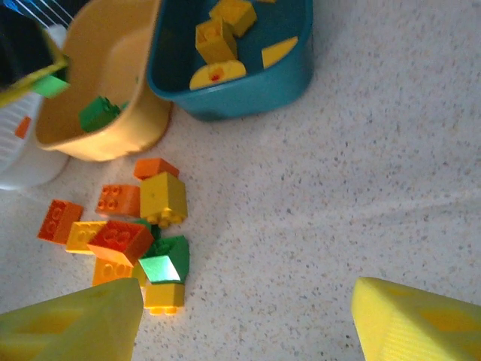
the green lego @ (x=164, y=263) width estimate: 4.3 cm.
the green lego @ (x=164, y=263) compared to the orange-red lego @ (x=64, y=212), nearer: The green lego.
